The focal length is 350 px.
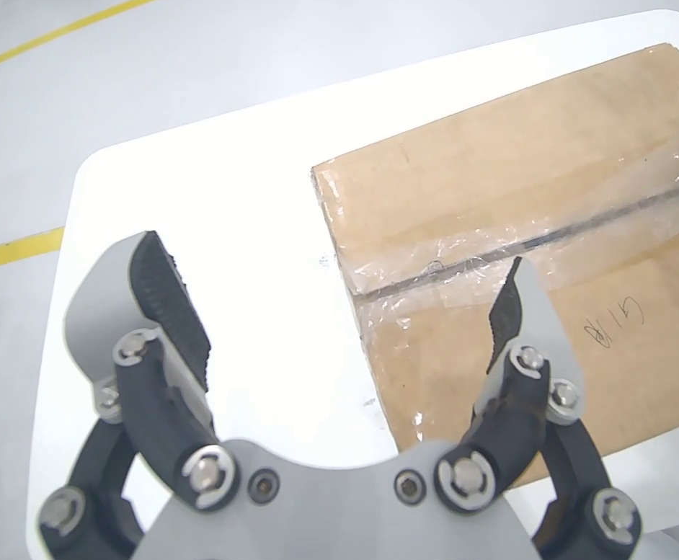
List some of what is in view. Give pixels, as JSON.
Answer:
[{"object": "clear tape", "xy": [620, 207]}]

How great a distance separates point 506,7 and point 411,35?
405 mm

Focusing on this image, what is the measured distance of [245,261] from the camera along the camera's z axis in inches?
17.43

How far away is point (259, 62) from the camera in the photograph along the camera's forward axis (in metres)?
1.398

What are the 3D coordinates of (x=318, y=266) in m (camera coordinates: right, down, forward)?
(-0.025, -0.017, 0.422)

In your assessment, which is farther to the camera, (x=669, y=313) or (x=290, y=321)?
(x=290, y=321)

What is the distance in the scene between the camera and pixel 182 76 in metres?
1.456

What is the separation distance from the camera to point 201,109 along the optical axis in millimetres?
1373

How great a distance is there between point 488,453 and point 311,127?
1.607 ft

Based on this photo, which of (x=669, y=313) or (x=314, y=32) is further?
(x=314, y=32)

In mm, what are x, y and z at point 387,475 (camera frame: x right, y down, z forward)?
(9, 35, 65)

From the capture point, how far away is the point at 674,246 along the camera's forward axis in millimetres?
201

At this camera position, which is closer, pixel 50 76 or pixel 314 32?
pixel 314 32

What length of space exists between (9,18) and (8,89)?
0.841 metres

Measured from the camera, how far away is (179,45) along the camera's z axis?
1526mm

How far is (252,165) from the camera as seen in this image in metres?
0.482

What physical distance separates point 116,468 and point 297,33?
5.759 feet

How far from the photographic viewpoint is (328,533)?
2.33 inches
